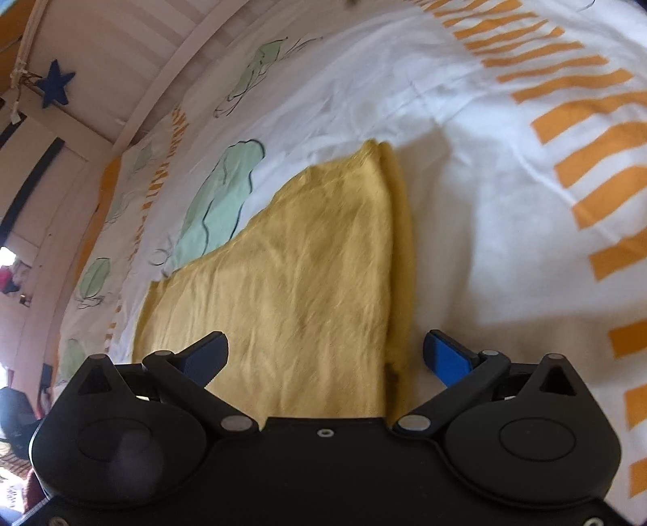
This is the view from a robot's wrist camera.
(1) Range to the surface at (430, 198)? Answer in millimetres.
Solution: 162 millimetres
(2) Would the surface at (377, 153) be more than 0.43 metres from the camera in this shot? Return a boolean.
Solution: False
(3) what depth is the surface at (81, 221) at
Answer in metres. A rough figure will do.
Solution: 0.89 metres
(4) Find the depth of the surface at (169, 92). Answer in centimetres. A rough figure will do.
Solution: 91 centimetres
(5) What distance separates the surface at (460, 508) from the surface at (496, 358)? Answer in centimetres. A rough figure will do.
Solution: 6 centimetres
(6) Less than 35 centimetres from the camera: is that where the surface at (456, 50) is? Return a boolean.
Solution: True
